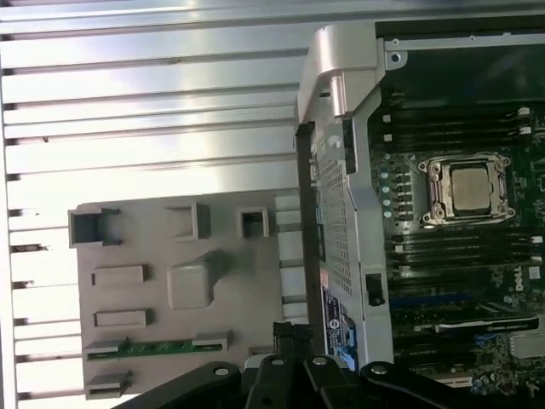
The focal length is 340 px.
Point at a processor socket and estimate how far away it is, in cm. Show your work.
Position in the image: (468, 187)
Edges: (430, 192), (506, 186)
Apparent span = √((506 - 430)² + (192 - 186)²) = 76 px
True span ≈ 8.4 cm
Depth = focal length · true span / apparent span = 340 · 8.4 / 76 = 37.6 cm
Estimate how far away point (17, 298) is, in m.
0.364
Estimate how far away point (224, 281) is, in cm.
36.4
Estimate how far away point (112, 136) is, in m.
0.374
